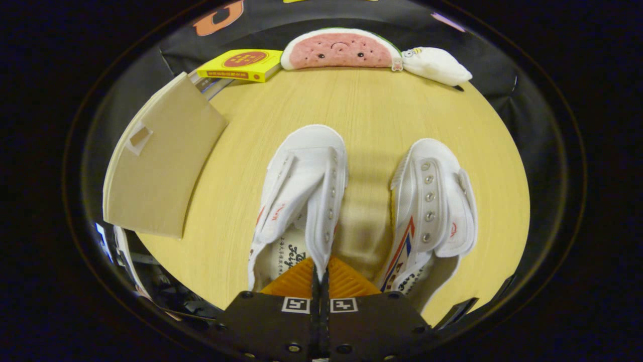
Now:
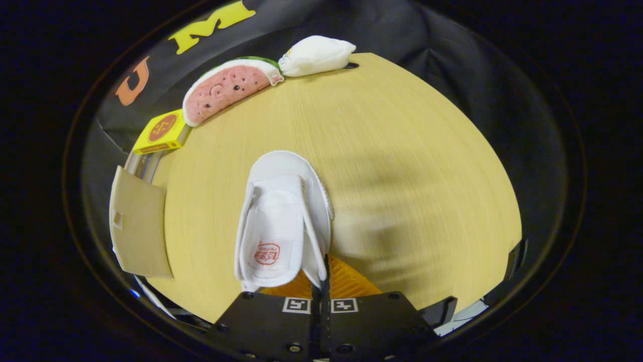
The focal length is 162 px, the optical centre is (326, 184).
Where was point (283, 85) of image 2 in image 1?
[398, 74]
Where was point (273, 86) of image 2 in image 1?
[391, 70]
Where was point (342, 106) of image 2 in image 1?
[455, 122]
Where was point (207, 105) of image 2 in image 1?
[320, 55]
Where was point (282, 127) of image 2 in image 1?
[410, 114]
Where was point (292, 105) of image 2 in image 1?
[416, 98]
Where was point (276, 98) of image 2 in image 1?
[398, 84]
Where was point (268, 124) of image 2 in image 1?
[396, 104]
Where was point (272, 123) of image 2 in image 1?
[400, 105]
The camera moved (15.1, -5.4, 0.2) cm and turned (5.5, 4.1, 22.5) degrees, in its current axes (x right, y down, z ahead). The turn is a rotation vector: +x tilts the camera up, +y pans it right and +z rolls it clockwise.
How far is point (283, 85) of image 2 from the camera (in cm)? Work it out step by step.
Match in image 1: (398, 74)
Lens distortion: too large to triangulate
Depth ≈ 33.1 cm
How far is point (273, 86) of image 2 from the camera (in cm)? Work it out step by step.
Match in image 1: (391, 70)
Lens distortion: too large to triangulate
Depth ≈ 33.9 cm
